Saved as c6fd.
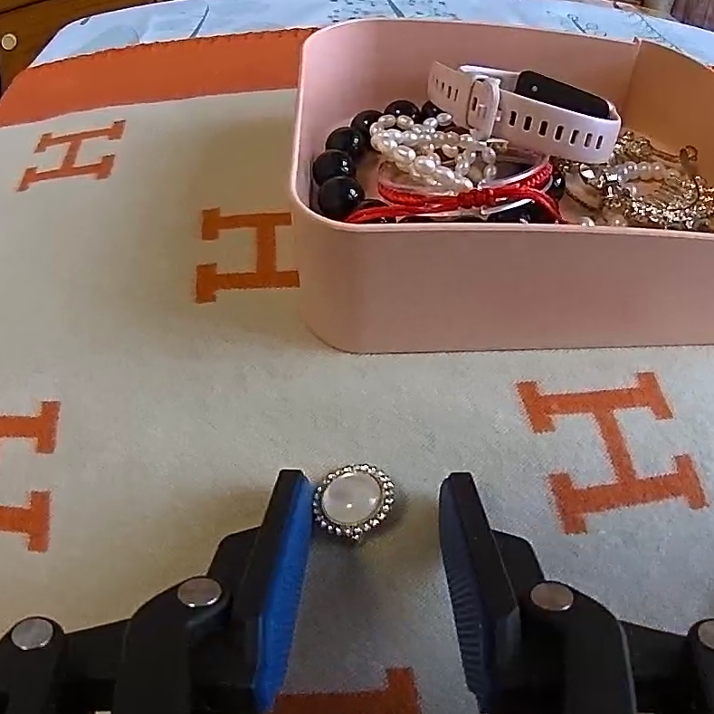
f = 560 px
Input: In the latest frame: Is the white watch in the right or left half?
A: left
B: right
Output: B: right
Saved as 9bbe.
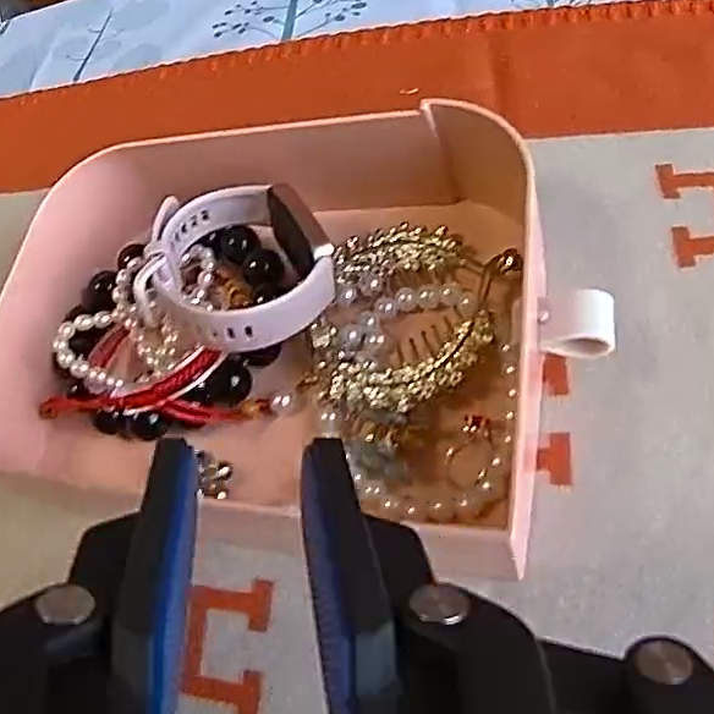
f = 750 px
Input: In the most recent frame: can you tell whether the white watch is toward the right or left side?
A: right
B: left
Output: B: left
